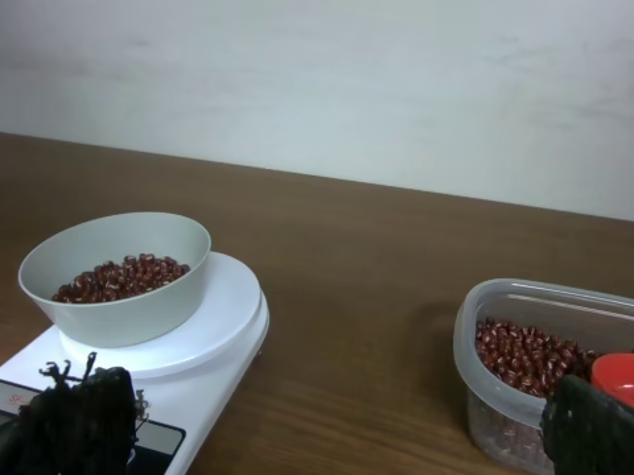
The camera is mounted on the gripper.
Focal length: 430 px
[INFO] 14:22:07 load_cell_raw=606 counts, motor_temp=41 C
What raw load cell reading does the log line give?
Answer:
The raw load cell reading is 606 counts.
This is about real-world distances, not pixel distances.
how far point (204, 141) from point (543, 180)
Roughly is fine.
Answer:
Between point (204, 141) and point (543, 180), the distance is 20 inches.
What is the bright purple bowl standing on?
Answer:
The bowl is pale grey-green, not purple; it's on a white scale.
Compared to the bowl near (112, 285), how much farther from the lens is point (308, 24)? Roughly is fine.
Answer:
Behind the bowl near (112, 285), at a greater camera distance, sits point (308, 24), by 9 inches.
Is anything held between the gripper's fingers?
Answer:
No, the gripper is open.
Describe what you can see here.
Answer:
On a brown wooden surface, a pale bowl partly filled with small, shiny dark red pieces sits on a white scale. To the right is a clear plastic container with more of the same pieces and a red object in it. A plain pale wall is behind, and dark gripper fingers show at the bottom edge.
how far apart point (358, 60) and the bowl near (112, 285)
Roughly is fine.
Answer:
The Euclidean distance from point (358, 60) to the bowl near (112, 285) measures 16 inches.
